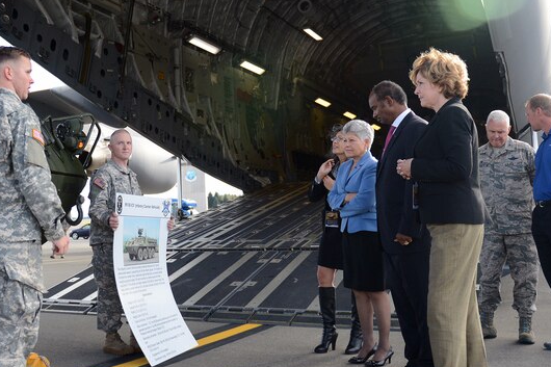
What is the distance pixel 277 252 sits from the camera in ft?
27.7

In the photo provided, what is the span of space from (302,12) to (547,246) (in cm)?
1374

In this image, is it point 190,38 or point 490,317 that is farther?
point 190,38

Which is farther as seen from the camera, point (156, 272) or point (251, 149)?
point (251, 149)

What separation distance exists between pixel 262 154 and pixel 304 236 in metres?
8.53

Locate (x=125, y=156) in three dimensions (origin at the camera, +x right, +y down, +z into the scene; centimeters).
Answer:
(-119, -21, 502)

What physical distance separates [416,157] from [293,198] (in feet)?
35.0

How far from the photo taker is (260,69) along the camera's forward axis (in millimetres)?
17674

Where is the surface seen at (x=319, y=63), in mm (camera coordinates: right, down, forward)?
(1423, -3912, 21234)

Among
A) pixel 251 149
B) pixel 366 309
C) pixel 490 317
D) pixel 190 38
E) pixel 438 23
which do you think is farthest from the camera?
pixel 438 23

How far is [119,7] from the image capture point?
38.8 ft

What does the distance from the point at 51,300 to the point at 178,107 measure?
7040 millimetres

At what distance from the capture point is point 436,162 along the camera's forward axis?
3.30m

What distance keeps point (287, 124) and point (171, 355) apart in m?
15.3

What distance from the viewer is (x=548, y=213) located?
16.6 ft

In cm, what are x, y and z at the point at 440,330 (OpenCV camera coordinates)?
(78, 70, 326)

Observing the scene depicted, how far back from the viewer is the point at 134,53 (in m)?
12.4

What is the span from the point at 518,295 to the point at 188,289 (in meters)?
3.46

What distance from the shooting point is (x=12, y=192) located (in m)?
3.05

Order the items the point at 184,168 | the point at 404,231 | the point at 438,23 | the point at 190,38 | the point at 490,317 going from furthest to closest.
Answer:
the point at 184,168 → the point at 438,23 → the point at 190,38 → the point at 490,317 → the point at 404,231

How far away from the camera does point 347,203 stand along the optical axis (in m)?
4.73

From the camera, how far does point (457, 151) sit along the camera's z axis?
3.28 meters
